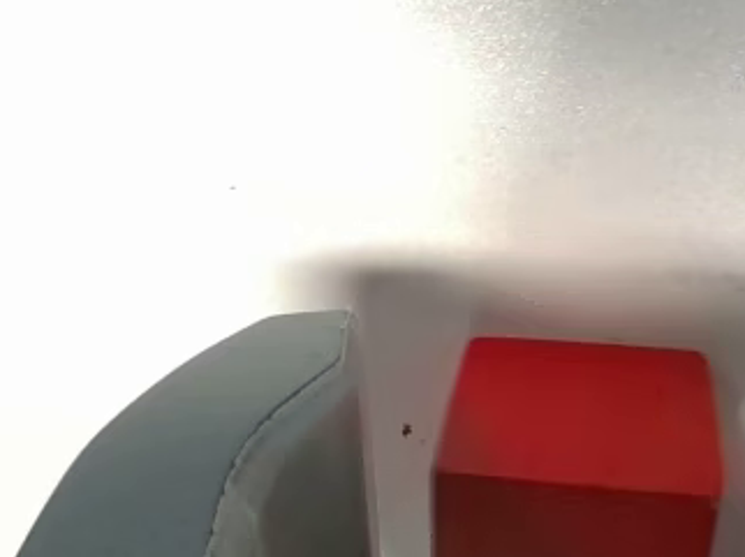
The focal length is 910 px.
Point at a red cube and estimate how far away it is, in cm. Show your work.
Position in the image: (577, 461)
Edge pixels: (434, 500), (716, 517)
Size in pixels = √((716 − 434)² + (517 − 500)²) = 283 px
Physical size ≈ 3.7 cm
Depth = focal length × physical size / size in pixels = 910 × 3.7 / 283 = 11.9 cm
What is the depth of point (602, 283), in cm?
14.9
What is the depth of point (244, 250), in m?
0.163
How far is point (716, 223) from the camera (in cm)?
13.9
